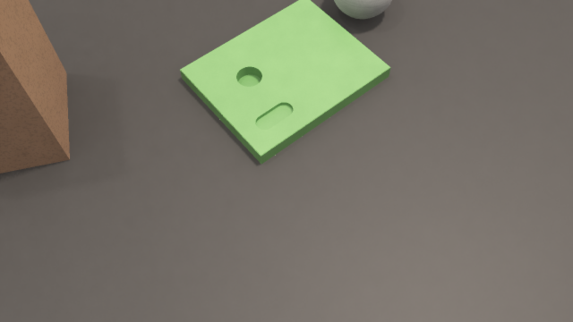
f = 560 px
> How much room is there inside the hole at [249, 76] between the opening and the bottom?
About 1.0 cm
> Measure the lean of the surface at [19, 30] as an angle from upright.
About 0°
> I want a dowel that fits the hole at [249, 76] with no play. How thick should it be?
About 2.1 cm
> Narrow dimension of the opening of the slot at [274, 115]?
About 1.4 cm
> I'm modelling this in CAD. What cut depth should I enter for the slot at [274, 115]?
About 0.4 cm
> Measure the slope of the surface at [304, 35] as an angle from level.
About 0°
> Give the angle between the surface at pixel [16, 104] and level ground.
About 90°
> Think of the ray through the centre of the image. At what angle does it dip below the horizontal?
About 59°
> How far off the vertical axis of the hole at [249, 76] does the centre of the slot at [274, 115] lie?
About 4.5 cm
